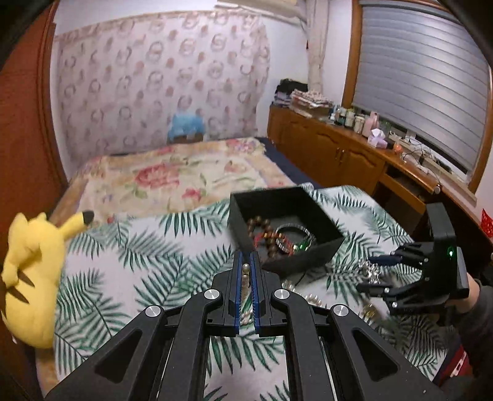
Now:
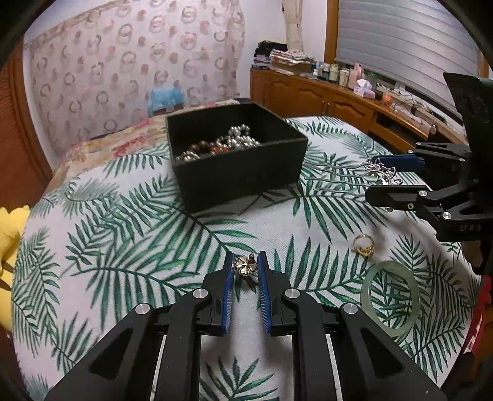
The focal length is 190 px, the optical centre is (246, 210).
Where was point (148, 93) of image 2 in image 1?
[170, 116]
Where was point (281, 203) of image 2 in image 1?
[319, 279]
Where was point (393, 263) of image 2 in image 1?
[387, 321]
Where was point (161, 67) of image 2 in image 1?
[186, 92]
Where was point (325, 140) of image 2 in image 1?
[348, 216]
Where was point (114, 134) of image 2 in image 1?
[136, 156]
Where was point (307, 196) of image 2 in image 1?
[335, 273]
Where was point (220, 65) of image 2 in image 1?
[243, 99]
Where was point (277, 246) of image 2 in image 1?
hidden
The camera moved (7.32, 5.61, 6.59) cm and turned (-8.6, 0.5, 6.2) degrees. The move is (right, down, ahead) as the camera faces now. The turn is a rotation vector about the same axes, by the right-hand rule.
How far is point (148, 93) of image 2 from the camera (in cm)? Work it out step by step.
Same point in image 1: (170, 116)
Lens distortion: too large to triangulate
Depth ≈ 143.9 cm
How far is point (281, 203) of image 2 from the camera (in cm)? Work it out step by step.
Same point in image 1: (319, 279)
Lens distortion: too large to triangulate
Depth ≈ 18.7 cm
